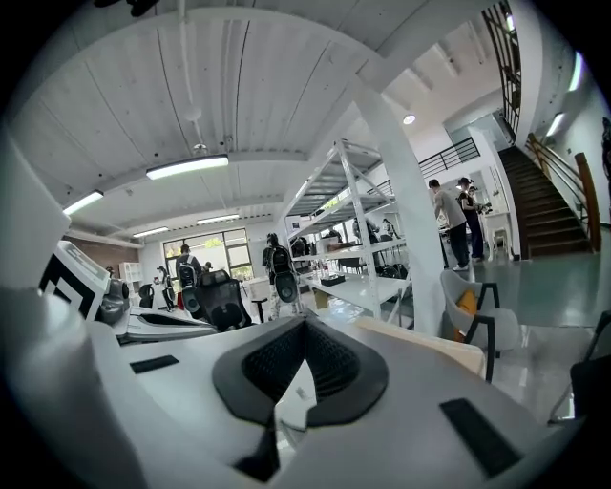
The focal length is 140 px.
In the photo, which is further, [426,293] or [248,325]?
[248,325]

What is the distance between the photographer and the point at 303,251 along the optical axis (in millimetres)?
5425

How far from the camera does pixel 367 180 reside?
40.90 inches

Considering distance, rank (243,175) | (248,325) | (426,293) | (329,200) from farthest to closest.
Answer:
1. (243,175)
2. (329,200)
3. (248,325)
4. (426,293)

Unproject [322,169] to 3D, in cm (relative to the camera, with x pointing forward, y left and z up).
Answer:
(125.1, -13.4, 70.3)

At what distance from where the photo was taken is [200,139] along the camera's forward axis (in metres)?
1.245

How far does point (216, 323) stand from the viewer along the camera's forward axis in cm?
125.2

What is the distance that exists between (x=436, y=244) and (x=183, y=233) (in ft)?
20.127

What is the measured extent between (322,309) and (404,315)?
3.795ft

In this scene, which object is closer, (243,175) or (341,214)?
(341,214)

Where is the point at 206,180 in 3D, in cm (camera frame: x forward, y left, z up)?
(238.4, 200.0, 127.0)

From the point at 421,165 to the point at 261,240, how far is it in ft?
23.671

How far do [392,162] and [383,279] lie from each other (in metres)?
1.172

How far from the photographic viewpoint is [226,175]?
2447mm

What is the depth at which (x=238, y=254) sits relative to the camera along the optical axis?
4542 mm

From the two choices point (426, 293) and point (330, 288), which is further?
point (330, 288)

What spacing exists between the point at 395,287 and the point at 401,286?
0.054m

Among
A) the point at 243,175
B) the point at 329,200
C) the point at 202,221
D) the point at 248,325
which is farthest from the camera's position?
the point at 202,221

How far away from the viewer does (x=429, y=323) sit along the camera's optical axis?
91.7 centimetres

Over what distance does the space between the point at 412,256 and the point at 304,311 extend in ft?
6.752

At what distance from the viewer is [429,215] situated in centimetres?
94.1

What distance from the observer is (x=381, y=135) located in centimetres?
105.1

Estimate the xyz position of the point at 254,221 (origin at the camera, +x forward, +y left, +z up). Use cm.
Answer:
(488.6, 187.9, 84.6)
